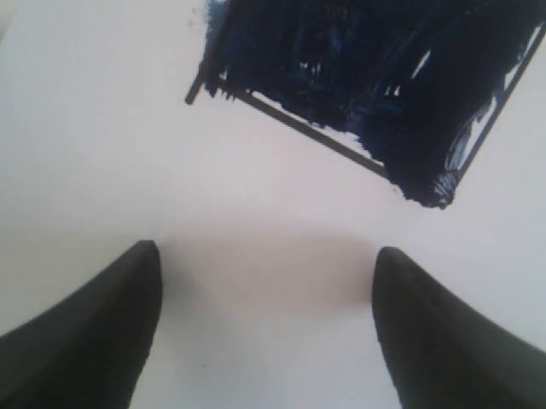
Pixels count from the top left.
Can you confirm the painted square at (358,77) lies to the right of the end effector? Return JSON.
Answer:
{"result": true}
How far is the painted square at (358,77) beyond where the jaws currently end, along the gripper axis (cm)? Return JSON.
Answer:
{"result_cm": 2.4}
